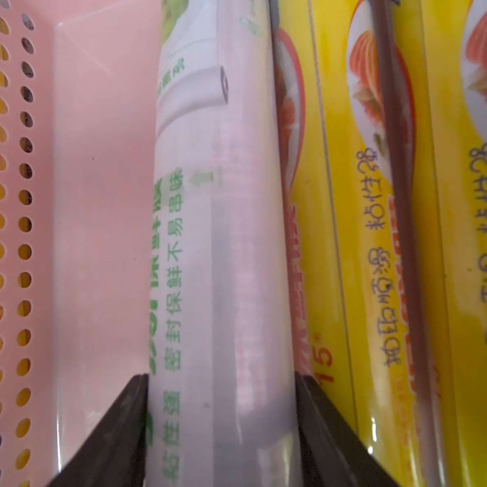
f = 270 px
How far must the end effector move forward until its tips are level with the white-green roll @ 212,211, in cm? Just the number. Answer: 2
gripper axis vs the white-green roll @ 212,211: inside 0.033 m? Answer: no
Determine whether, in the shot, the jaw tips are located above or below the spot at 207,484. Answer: above
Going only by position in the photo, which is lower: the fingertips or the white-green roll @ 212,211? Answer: the fingertips
